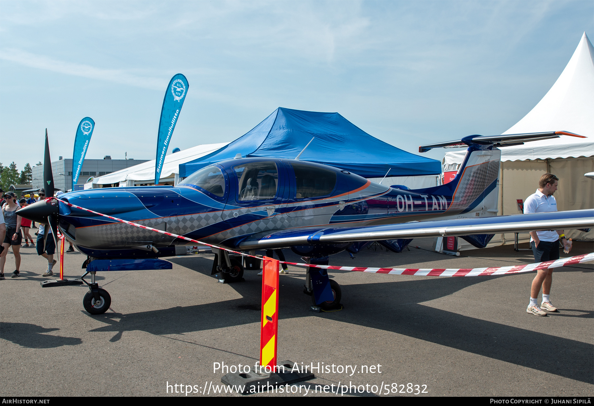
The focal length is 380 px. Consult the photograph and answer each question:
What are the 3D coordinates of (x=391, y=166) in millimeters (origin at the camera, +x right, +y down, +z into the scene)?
(2422, -942, 9758)

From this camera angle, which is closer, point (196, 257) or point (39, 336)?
point (39, 336)

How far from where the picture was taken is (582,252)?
33.6 feet

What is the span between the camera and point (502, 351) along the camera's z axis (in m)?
3.65

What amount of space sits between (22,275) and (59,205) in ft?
13.7

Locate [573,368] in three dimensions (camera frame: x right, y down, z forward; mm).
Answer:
(2376, 1418, 3271)

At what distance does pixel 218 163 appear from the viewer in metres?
5.60

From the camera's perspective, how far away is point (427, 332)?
4.25 metres

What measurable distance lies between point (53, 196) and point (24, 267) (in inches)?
204

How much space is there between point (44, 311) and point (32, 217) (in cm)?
133

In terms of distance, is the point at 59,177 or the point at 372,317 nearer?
the point at 372,317

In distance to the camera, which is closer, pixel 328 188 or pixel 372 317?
pixel 372 317

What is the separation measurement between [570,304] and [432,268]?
10.1ft

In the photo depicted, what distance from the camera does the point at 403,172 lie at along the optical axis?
9.96 m

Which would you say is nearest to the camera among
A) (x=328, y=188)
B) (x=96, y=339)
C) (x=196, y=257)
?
(x=96, y=339)

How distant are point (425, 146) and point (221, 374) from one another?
24.1 feet

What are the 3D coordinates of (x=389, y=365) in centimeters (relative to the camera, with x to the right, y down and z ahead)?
(82, 143, 336)

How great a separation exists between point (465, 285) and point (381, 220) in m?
1.79

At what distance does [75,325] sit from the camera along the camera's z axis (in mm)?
4379

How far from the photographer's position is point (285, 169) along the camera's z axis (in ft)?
18.6

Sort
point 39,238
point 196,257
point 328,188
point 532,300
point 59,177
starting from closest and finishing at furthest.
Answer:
point 532,300, point 328,188, point 39,238, point 196,257, point 59,177

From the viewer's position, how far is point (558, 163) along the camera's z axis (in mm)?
12383

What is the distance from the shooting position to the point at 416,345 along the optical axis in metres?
3.86
